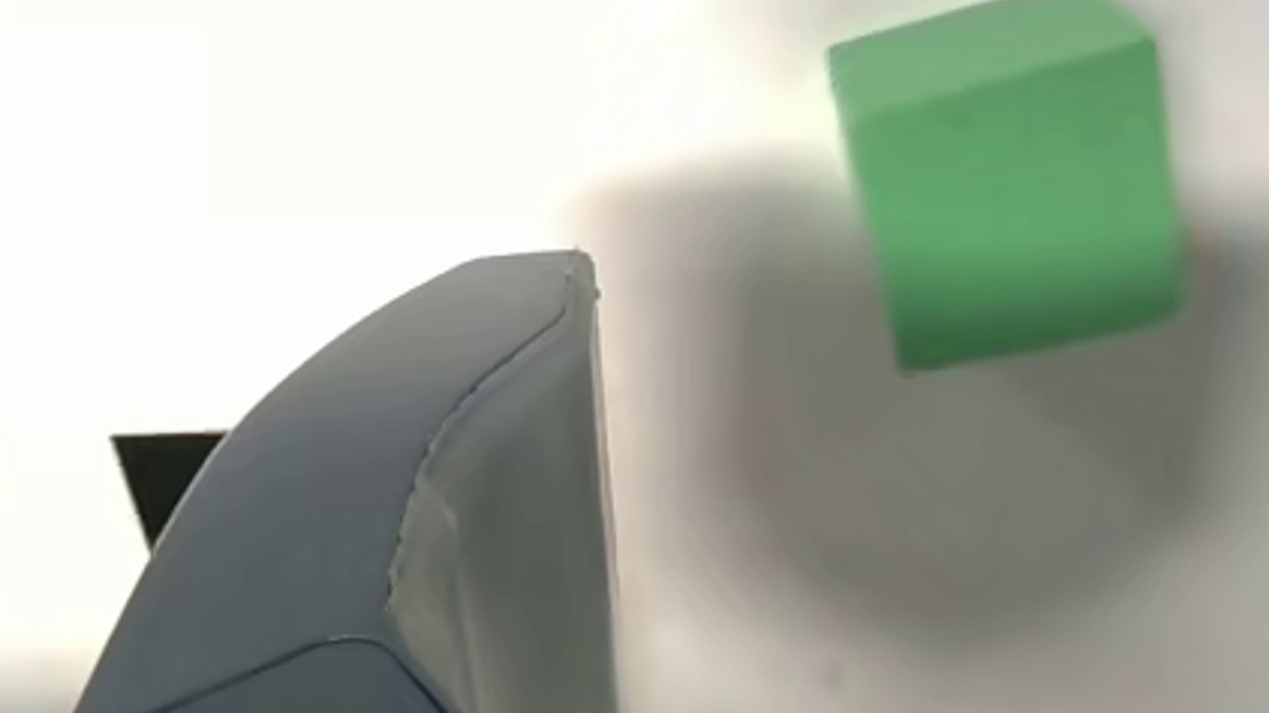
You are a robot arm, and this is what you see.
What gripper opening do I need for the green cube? About 39mm.
